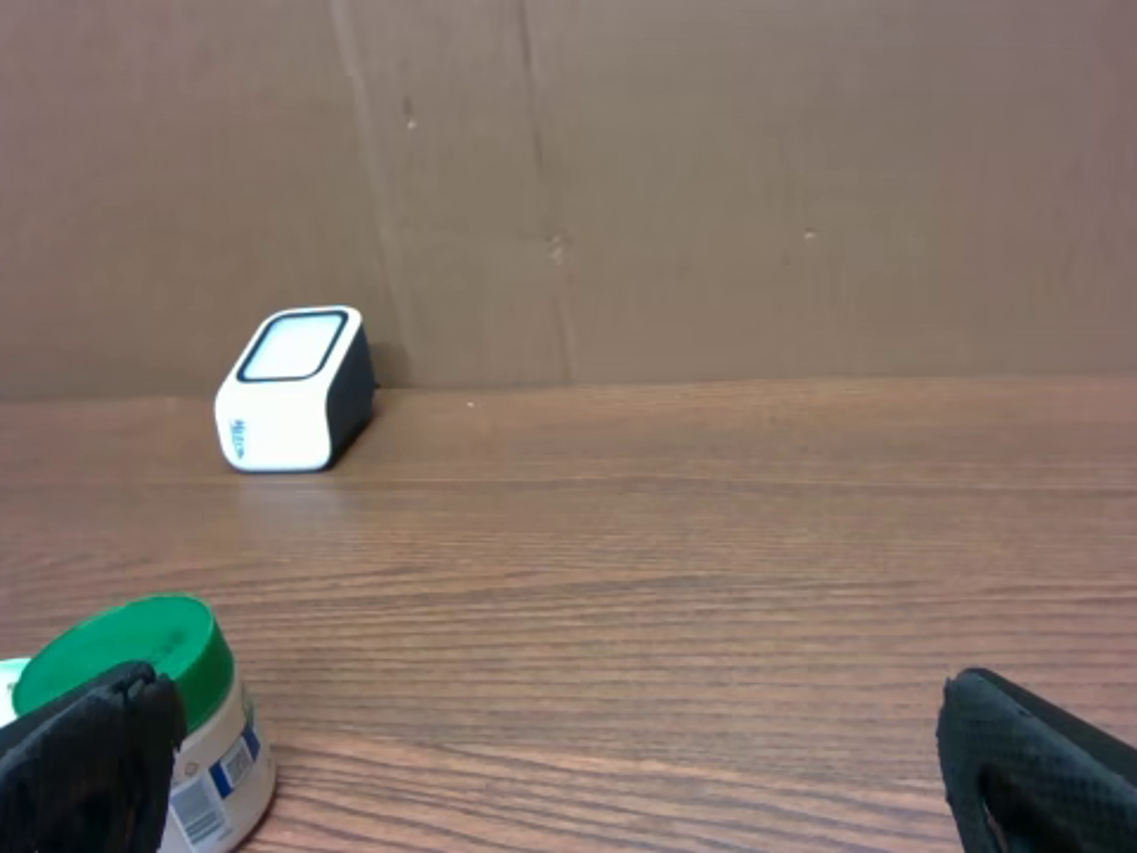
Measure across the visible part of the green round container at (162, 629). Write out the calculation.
Real size ≈ 6.7 cm
Edge pixels: (46, 649), (232, 670)
Apparent size = √((232 - 46)² + (670 - 649)²) = 187 px
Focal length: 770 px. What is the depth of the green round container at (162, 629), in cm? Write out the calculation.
Depth = focal length · real size / apparent size = 770 · 6.7 / 187 = 27.6 cm
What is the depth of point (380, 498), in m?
0.52
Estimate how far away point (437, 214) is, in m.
0.62
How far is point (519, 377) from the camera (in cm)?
66.9
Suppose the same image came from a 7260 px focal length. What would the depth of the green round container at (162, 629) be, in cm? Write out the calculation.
Depth = focal length · real size / apparent size = 7260 · 6.7 / 187 = 260.1 cm
